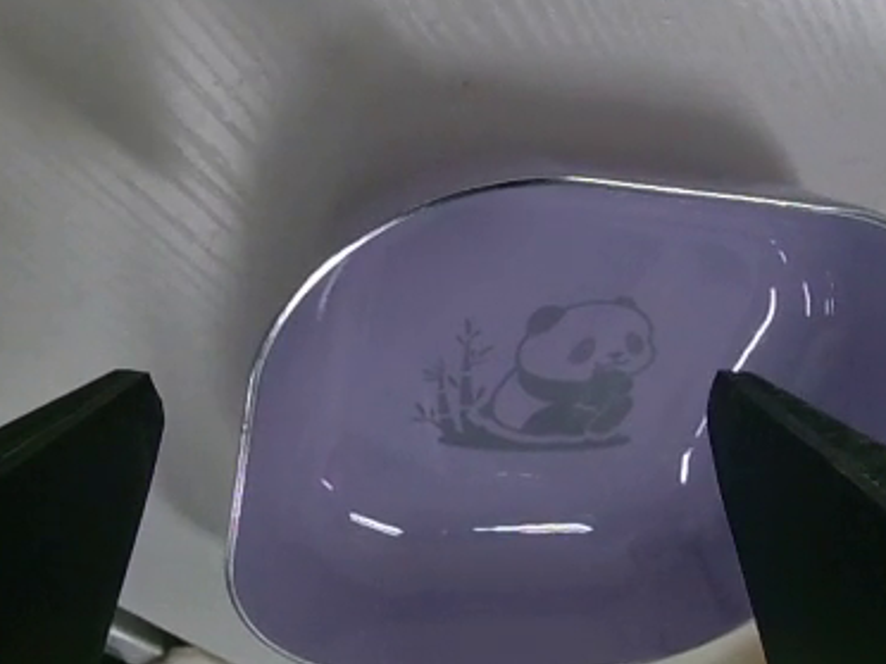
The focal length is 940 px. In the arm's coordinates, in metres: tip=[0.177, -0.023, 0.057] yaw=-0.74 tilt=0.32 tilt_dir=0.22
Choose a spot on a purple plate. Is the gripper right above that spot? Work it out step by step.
Purple plate: pixel (603, 500)
Going straight down, the gripper lands at: (396, 246)
Offset right in the picture ≈ 0.052 m
Offset up in the picture ≈ -0.092 m
Picture right, in the arm's axes = (cos(yaw), sin(yaw)) = (cos(-0.74), sin(-0.74)) = (0.738, -0.674)
Picture up, in the arm's axes = (-sin(yaw), cos(yaw)) = (0.674, 0.738)
Move = offset right × picture right + offset up × picture up = 0.052 × (0.738, -0.674) + (-0.092) × (0.674, 0.738) = (-0.024, -0.103) m
New position = tip + move = (0.177, -0.023) + (-0.024, -0.103) = (0.153, -0.126) m
Distance to move = √((-0.024)² + (-0.103)²) = 0.106 m
Lined up (within 0.02 m)? 0.106 ≥ 0.02, so no
